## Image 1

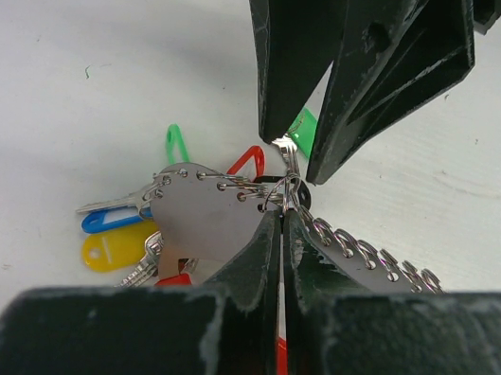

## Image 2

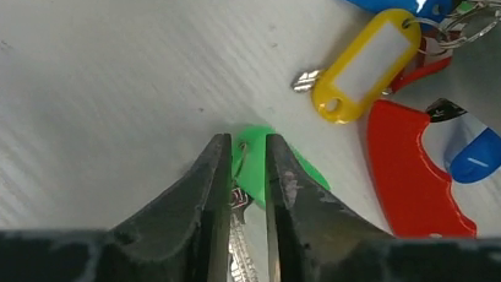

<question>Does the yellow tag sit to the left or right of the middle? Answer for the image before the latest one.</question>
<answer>Left.</answer>
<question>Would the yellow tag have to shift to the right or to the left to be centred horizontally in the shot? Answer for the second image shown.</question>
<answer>Left.</answer>
